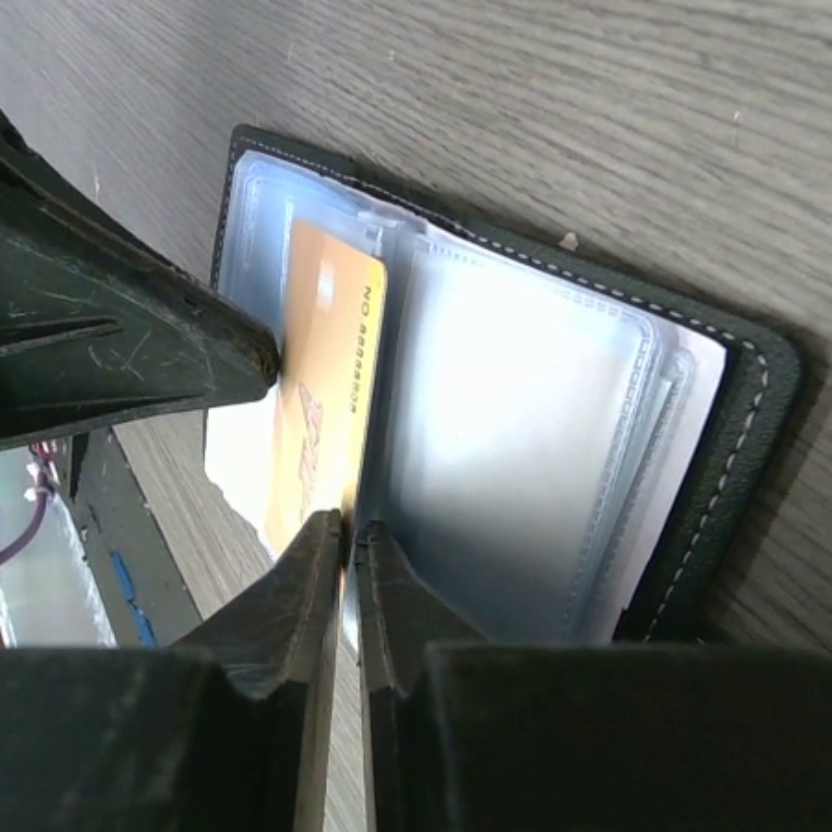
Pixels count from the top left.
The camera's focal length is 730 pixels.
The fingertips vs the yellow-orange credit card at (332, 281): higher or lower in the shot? In the shot, the fingertips appear lower than the yellow-orange credit card at (332, 281).
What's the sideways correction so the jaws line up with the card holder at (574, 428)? Close to 34mm to the right.
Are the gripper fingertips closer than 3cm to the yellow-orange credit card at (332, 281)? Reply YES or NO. NO
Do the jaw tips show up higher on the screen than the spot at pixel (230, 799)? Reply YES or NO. YES.
